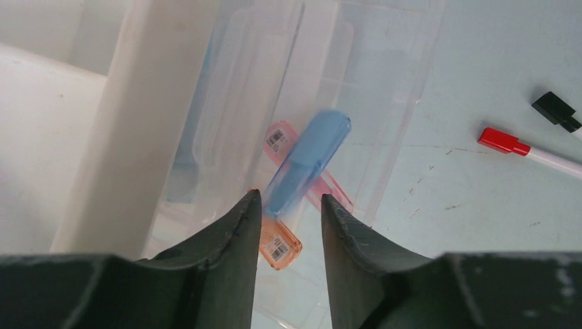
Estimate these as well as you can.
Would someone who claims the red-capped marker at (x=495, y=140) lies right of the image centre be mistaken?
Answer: no
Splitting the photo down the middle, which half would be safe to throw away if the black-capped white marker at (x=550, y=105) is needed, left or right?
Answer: left
